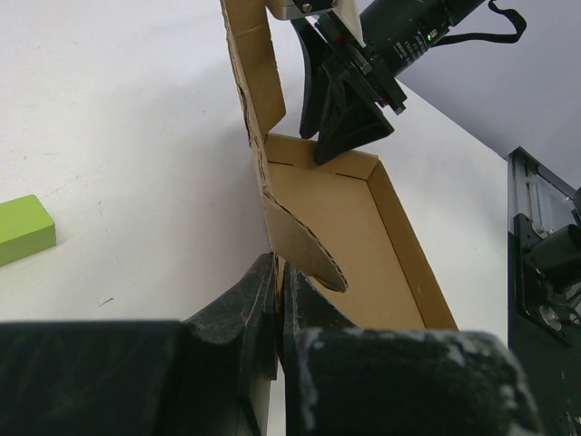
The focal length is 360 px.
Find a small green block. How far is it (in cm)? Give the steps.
Pixel: (27, 226)
Opposite edges: (13, 199), (30, 254)
Apparent size = √((30 − 13)² + (254 − 199)²) = 58 px
True size ≈ 3.2 cm
Depth = focal length × true size ÷ apparent size = 360 × 3.2 ÷ 58 = 19.9 cm
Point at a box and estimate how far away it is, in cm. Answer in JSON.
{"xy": [338, 222], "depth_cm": 33.3}
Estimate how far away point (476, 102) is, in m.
0.63
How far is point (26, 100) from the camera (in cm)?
27.0
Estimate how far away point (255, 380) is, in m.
0.07
